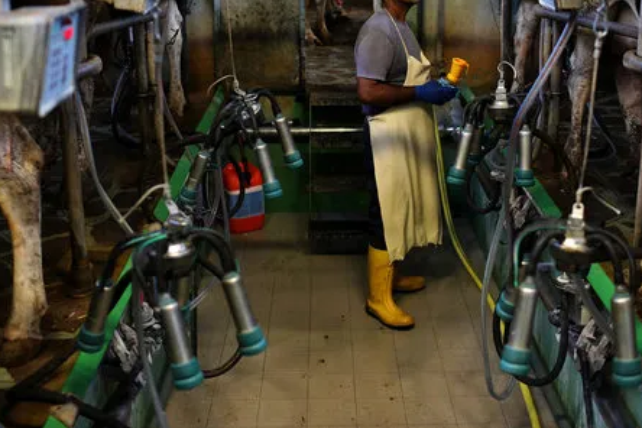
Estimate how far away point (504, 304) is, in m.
2.982
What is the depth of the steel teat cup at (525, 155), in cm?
389.6
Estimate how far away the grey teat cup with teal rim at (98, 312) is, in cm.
258.8
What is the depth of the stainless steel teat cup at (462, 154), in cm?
425.0
